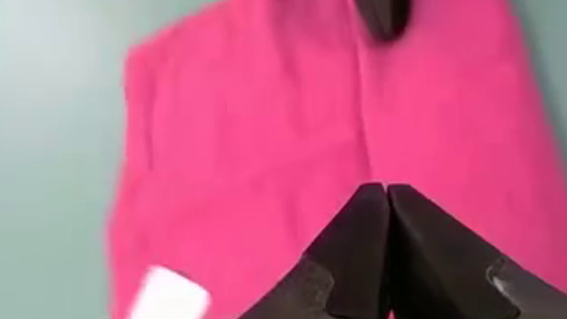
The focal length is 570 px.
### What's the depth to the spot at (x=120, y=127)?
Approximately 32.4 centimetres.

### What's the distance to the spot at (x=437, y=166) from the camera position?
20.8 centimetres.

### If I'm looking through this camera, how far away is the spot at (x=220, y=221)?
I'd estimate 26.1 centimetres.

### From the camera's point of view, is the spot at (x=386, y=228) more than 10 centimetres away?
No.

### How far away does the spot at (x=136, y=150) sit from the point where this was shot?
31.0 centimetres or so.

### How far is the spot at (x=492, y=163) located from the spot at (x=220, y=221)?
approx 12.3 centimetres

